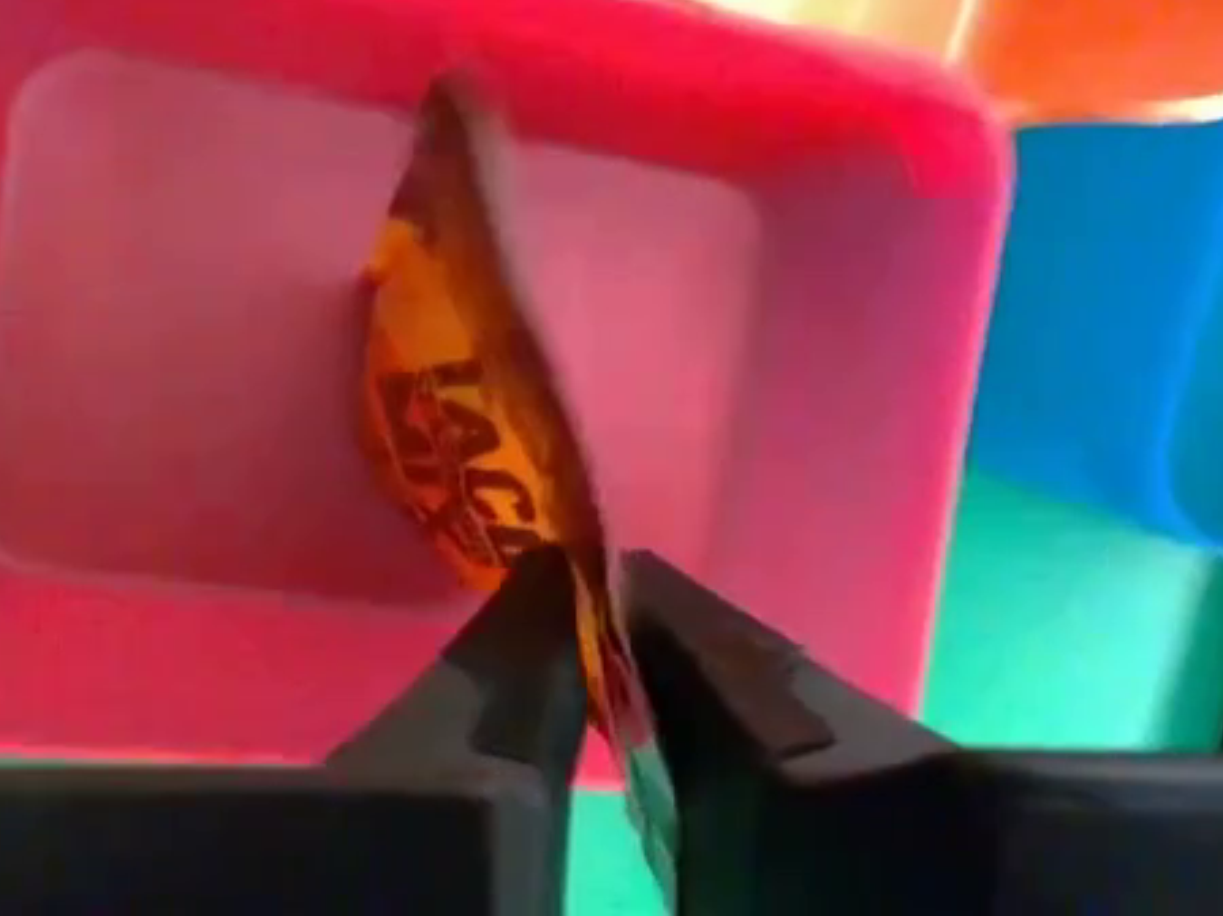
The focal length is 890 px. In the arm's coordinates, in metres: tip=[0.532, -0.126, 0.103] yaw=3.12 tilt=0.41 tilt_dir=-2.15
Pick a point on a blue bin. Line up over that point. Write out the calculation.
Blue bin: pixel (1156, 343)
Where the gripper would land: (464, 506)
Gap right in the picture ≈ 0.121 m
Gap up in the picture ≈ 0.035 m
Picture right, in the arm's axes = (cos(yaw), sin(yaw)) = (cos(3.12), sin(3.12)) = (-1.000, 0.022)
Picture up, in the arm's axes = (-sin(yaw), cos(yaw)) = (-0.022, -1.000)
Move = gap right * picture right + gap up * picture up = 0.121 * (-1.000, 0.022) + 0.035 * (-0.022, -1.000) = (-0.122, -0.032) m
Target = tip + move = (0.532, -0.126) + (-0.122, -0.032) = (0.410, -0.158) m
Distance to move = sqrt((-0.122)^2 + (-0.032)^2) = 0.126 m
Lined up before the move (within 0.02 m)? 0.126 >= 0.02, so no
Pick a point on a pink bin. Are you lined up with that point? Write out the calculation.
Pink bin: pixel (55, 550)
Where the gripper would land: (464, 506)
Gap right in the picture ≈ -0.087 m
Gap up in the picture ≈ -0.008 m
Picture right, in the arm's axes = (cos(yaw), sin(yaw)) = (cos(3.12), sin(3.12)) = (-1.000, 0.022)
Picture up, in the arm's axes = (-sin(yaw), cos(yaw)) = (-0.022, -1.000)
Move = gap right * picture right + gap up * picture up = -0.087 * (-1.000, 0.022) + (-0.008) * (-0.022, -1.000) = (0.087, 0.006) m
Target = tip + move = (0.532, -0.126) + (0.087, 0.006) = (0.619, -0.120) m
Distance to move = sqrt(0.087^2 + 0.006^2) = 0.087 m
Lined up (within 0.02 m)? 0.087 >= 0.02, so no
